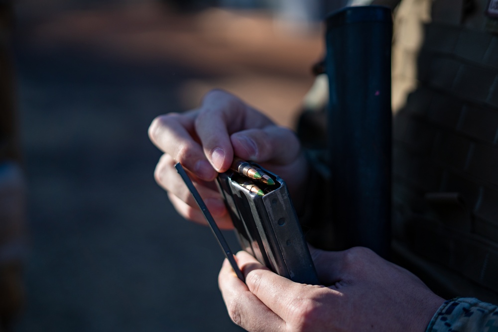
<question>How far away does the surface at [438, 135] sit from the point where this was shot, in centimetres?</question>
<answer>63 centimetres</answer>
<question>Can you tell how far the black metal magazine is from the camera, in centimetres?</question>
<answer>52 centimetres</answer>
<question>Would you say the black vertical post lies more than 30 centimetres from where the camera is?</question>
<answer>yes</answer>
